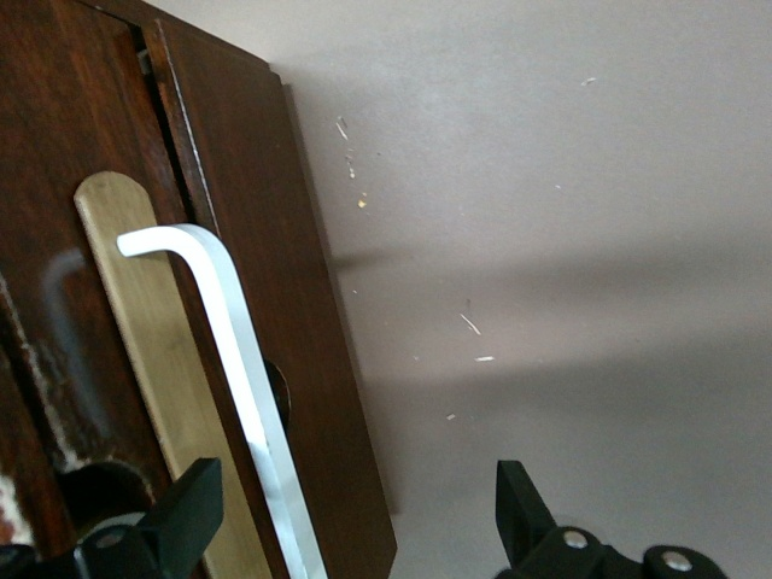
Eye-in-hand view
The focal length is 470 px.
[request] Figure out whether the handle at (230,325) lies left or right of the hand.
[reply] Left
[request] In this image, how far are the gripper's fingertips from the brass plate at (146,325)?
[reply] 3.5in
